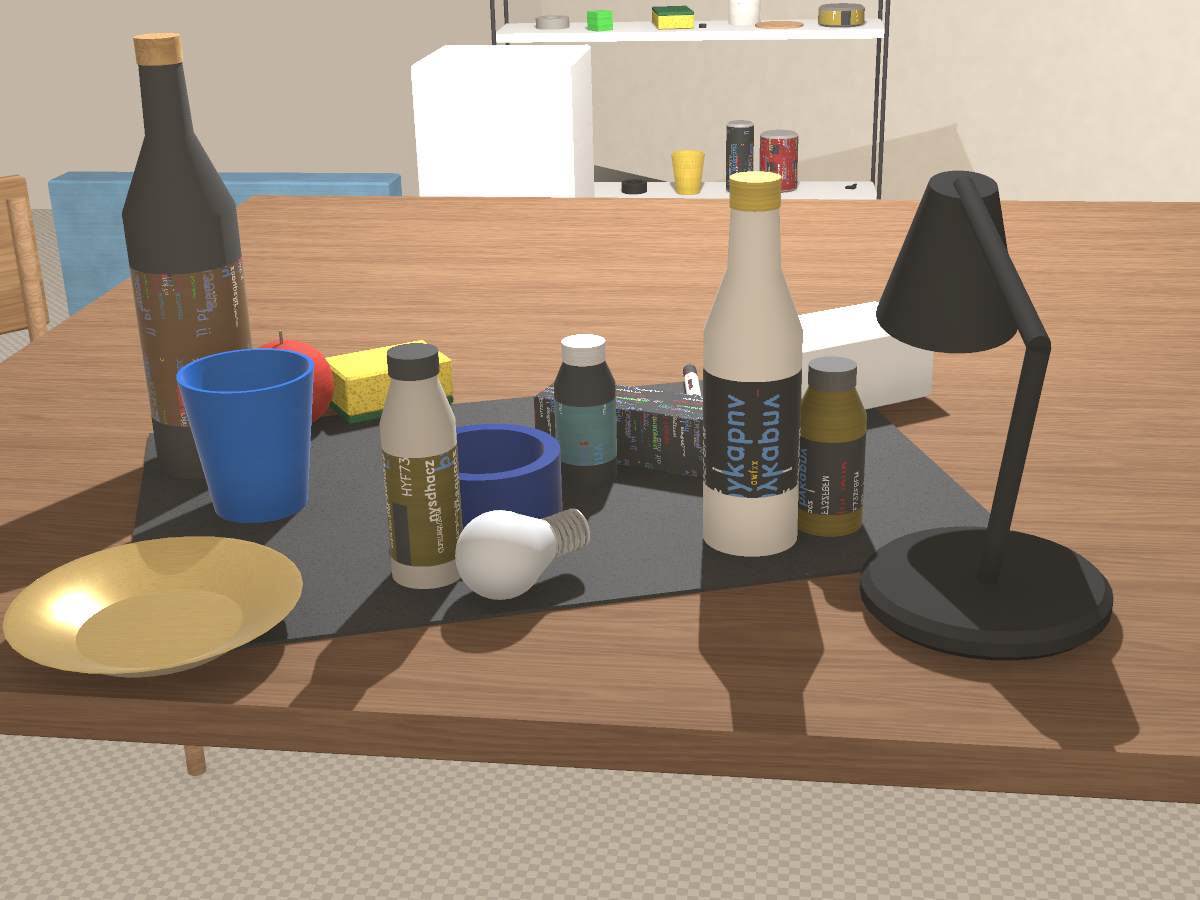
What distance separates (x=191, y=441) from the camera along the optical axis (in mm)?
1067

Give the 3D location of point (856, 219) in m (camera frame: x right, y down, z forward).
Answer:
(0.294, -0.264, 1.741)

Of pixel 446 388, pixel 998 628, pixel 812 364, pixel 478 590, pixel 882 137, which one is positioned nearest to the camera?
pixel 998 628

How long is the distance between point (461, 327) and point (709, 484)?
514mm

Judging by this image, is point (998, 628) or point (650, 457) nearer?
point (998, 628)

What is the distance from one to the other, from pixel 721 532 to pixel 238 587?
0.969ft

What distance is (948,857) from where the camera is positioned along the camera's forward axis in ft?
6.81

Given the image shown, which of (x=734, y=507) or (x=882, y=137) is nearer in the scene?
(x=734, y=507)

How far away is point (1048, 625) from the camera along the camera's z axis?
819mm

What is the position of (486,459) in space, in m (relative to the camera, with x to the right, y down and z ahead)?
(-0.077, 0.006, 1.031)

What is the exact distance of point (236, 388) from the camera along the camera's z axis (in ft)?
3.41

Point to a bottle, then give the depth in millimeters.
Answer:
[752,384], 901 millimeters

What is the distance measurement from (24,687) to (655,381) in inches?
23.13

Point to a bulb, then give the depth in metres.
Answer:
[515, 549], 0.872 metres

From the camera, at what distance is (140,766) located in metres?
2.32

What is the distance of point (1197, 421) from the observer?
3.748 feet

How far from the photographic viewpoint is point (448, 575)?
917 millimetres

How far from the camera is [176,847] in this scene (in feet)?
7.01

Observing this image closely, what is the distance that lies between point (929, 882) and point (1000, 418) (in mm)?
1065
